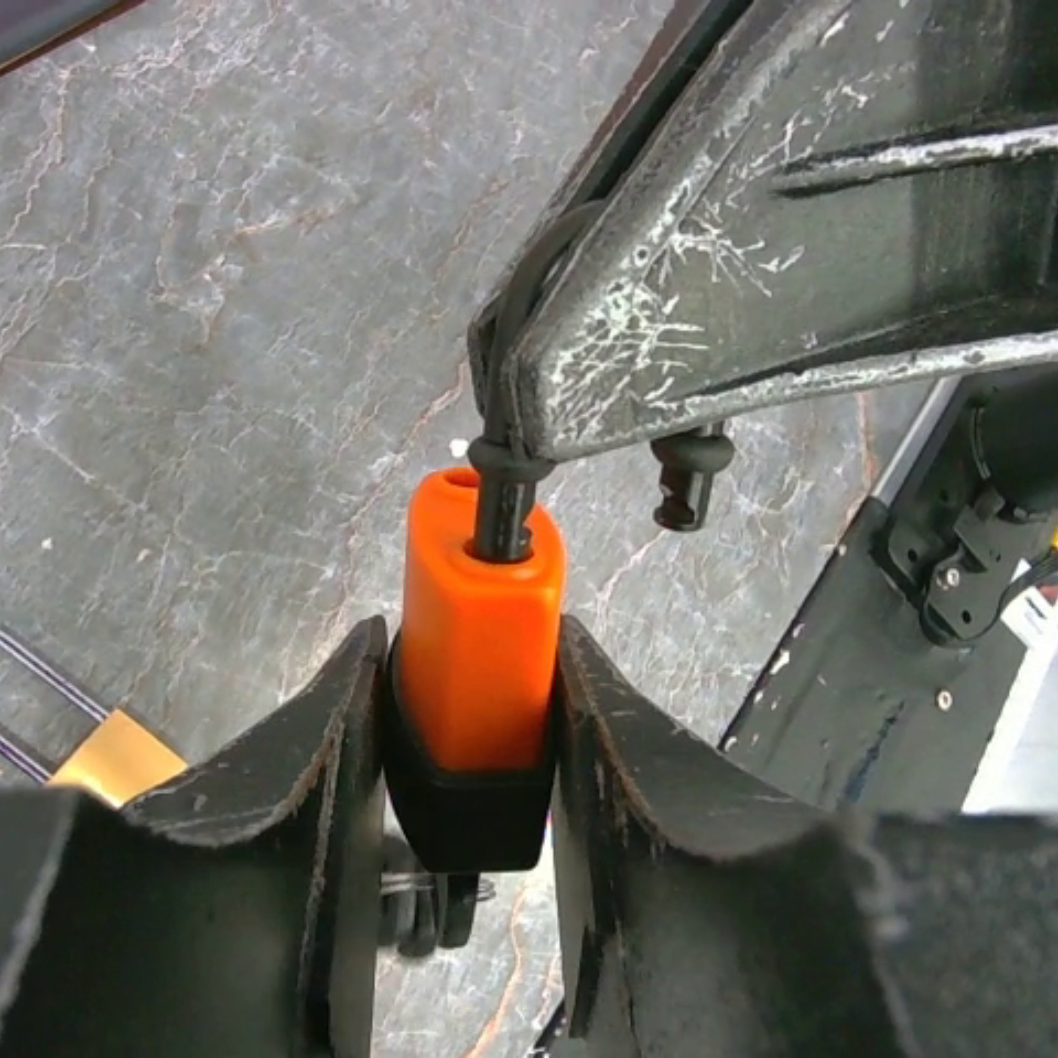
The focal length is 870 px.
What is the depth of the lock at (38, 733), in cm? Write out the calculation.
Physical size ≈ 2.6 cm
Opposite edges: (17, 765), (74, 682)
Size in the image = √((74 − 17)² + (765 − 682)²) = 101 px
Depth = focal length × physical size ÷ size in the image = 870 × 2.6 ÷ 101 = 22.4 cm
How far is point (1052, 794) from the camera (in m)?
0.398
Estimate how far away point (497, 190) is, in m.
0.338
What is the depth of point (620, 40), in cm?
38.3
